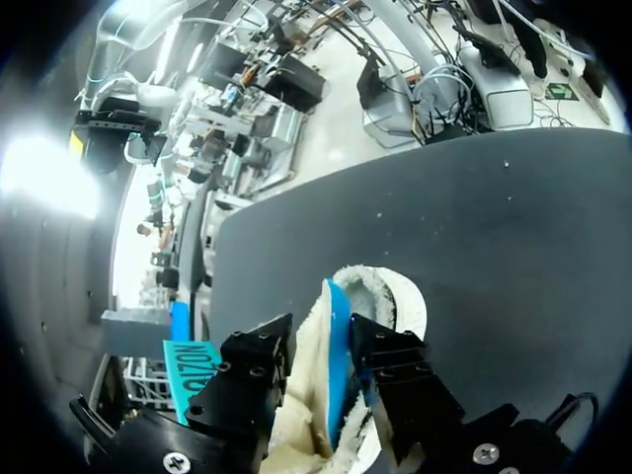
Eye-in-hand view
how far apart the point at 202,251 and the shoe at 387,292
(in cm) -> 117.1 cm.
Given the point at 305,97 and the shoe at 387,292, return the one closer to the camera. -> The shoe at 387,292.
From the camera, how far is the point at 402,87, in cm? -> 67.9 cm.
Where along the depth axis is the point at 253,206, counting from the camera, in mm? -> 425 mm.
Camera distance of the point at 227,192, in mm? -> 2901 mm.
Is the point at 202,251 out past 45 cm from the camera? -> Yes.
